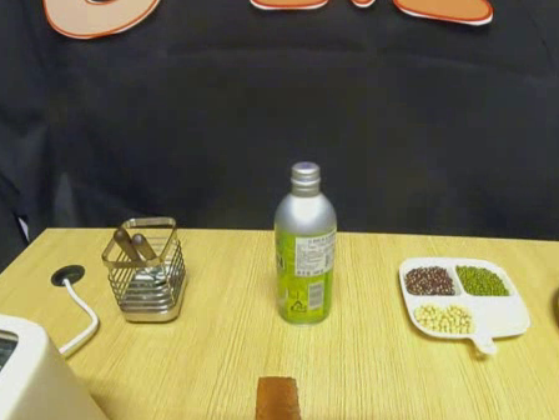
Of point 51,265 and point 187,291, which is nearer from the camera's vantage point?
point 187,291

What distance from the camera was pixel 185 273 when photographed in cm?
55.3

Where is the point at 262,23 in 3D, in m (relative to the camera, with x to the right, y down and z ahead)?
(-0.025, -0.343, 0.587)

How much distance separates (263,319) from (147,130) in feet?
1.553

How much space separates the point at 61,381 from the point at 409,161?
614 millimetres

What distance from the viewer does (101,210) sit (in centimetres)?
85.8

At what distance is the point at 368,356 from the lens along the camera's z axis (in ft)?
1.294

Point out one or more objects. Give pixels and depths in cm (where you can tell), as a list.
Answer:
- white cable [94,323]
- wire basket [146,270]
- green-labelled bottle [305,245]: 39.5 cm

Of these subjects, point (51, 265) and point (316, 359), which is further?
point (51, 265)

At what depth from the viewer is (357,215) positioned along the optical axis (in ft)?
2.378

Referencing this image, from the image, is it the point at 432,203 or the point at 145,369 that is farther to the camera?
the point at 432,203

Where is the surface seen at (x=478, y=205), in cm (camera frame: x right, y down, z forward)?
(35.3, -2.0, 67.1)

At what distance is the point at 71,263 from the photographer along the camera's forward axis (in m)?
0.584

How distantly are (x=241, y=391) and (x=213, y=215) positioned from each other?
48.2cm

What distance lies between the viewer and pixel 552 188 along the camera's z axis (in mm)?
627

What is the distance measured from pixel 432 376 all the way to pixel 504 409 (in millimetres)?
88

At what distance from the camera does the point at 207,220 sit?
79.4 cm

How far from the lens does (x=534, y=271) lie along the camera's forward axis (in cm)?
53.9
